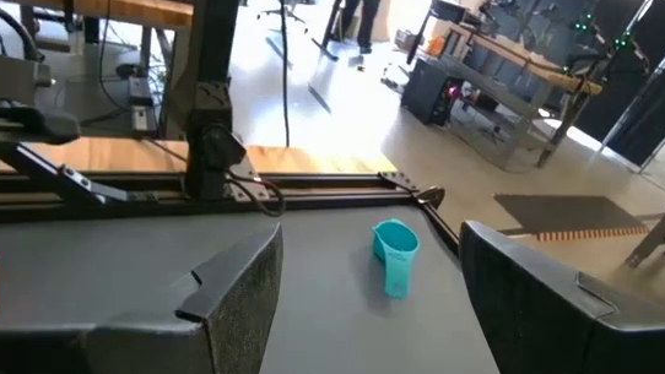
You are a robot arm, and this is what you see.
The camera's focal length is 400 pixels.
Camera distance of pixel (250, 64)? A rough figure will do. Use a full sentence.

From the lens, pixel (250, 64) is about 3.5 m away.

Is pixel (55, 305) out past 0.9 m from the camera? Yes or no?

No

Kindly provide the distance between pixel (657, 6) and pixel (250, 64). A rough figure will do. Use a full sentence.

Going straight from pixel (657, 6) to pixel (250, 64) covers 4.0 m.

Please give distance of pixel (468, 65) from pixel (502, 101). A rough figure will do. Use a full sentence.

A straight line from pixel (468, 65) to pixel (502, 101) would be 0.6 m long.

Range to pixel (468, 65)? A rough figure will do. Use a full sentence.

Pixel (468, 65) sits 3.7 m from the camera.

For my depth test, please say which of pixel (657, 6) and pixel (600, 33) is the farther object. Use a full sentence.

Comparing how far pixel (657, 6) and pixel (600, 33) are from the camera, the farther is pixel (657, 6).

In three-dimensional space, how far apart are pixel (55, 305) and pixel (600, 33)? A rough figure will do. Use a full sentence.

In the real scene, pixel (55, 305) and pixel (600, 33) are separated by 3.9 m, point to point.

